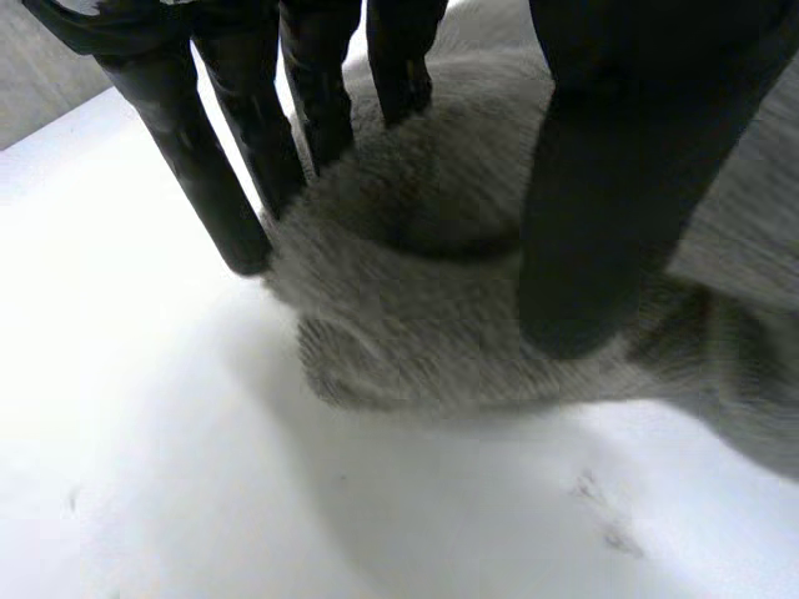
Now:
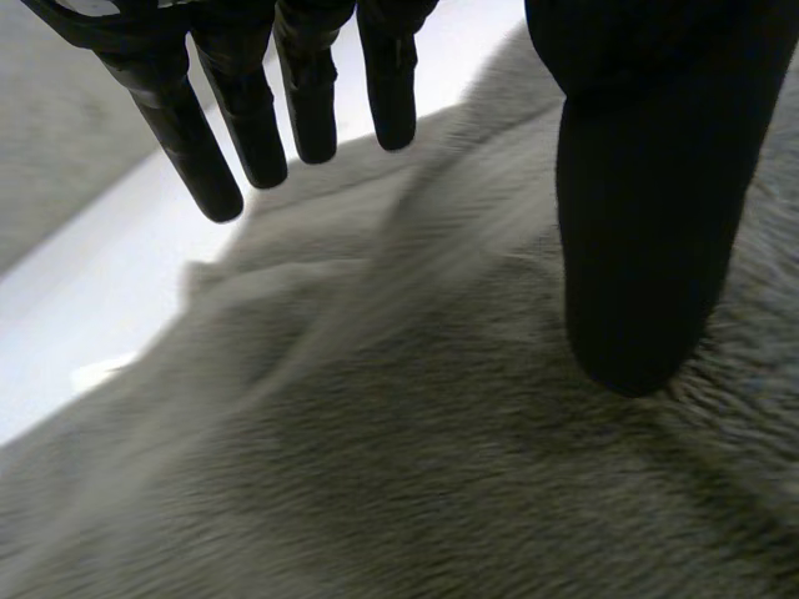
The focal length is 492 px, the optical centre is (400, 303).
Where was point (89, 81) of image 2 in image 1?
out of view
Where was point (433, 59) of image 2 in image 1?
out of view
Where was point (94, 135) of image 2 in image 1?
out of view
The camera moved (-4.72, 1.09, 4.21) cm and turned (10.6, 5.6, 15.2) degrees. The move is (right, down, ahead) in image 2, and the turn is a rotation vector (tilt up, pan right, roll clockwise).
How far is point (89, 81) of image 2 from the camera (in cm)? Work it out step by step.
Match in image 1: out of view, so can't triangulate
Depth by eye ≈ 55.4 cm
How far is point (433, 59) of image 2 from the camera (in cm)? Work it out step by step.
Match in image 1: out of view, so can't triangulate
Depth by eye ≈ 41.0 cm
